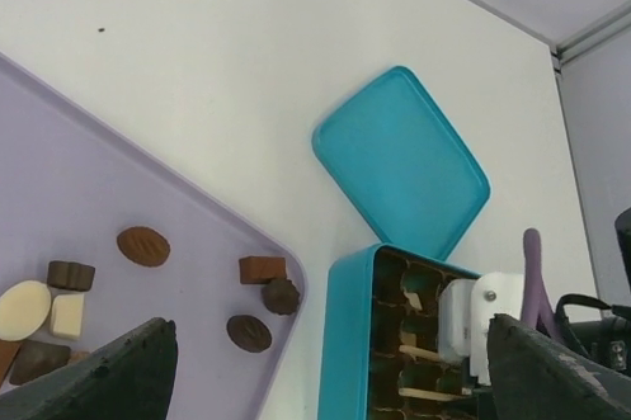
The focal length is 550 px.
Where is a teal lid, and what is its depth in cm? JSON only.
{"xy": [394, 155], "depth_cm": 56.9}
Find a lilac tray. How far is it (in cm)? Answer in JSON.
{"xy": [5, 190], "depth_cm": 34.7}
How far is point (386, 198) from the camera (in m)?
0.548
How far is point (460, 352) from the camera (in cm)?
27.8
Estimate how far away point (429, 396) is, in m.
0.450
